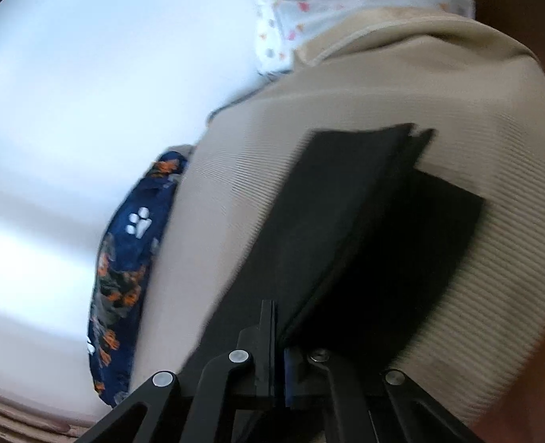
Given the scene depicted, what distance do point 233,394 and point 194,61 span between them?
71.6 cm

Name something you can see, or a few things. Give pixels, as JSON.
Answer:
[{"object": "pant leg", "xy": [356, 212]}]

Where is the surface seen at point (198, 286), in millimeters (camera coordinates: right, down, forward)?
(-96, 82, 297)

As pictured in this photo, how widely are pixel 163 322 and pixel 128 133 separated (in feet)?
1.58

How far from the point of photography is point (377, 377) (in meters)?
0.06

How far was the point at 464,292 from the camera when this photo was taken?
3.30 inches

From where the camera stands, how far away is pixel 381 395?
0.06m

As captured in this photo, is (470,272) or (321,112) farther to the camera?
(321,112)

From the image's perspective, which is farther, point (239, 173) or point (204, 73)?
point (204, 73)

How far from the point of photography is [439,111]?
11.7 cm

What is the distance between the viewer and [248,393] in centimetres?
6.2

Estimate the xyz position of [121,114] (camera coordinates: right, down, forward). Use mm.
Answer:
(-392, -289, 507)

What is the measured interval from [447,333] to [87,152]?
0.75 metres

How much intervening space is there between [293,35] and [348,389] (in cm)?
61.9

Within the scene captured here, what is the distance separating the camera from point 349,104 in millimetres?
182

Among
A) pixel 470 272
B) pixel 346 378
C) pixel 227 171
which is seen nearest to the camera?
pixel 346 378

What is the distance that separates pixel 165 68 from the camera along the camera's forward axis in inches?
20.23

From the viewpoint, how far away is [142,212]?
1.750 feet
